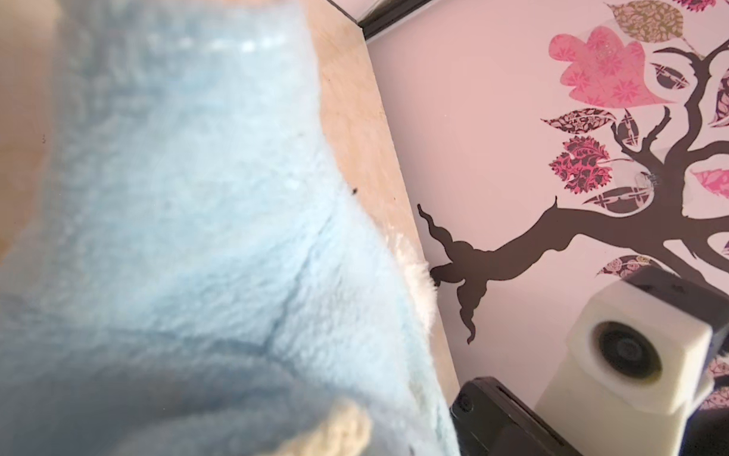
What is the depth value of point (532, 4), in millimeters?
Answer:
Maybe 722 mm.
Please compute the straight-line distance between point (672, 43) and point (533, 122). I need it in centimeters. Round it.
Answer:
Roughly 20 cm.
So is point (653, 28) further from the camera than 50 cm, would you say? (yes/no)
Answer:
Yes
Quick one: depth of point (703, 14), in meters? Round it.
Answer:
The depth is 0.63 m.
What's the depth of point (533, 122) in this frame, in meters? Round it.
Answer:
I'd say 0.73 m.
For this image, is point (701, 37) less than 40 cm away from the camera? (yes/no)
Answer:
No
